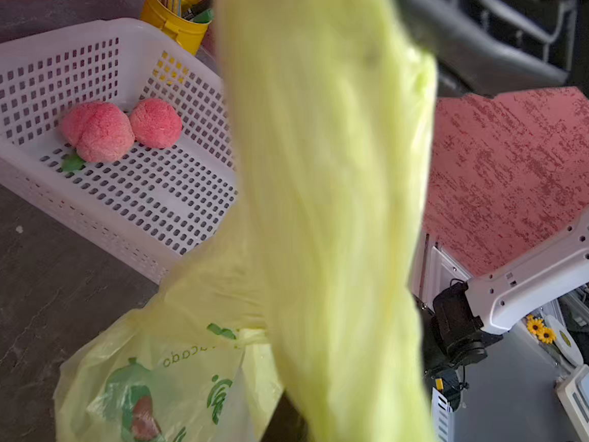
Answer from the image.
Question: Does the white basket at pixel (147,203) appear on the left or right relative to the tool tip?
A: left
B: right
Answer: A

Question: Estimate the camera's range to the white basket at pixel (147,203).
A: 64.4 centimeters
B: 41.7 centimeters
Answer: B

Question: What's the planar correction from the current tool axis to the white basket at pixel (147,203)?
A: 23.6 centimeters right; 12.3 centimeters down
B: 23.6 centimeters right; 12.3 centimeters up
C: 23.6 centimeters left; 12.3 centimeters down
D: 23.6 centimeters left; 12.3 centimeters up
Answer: C

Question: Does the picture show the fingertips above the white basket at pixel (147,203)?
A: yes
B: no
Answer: B

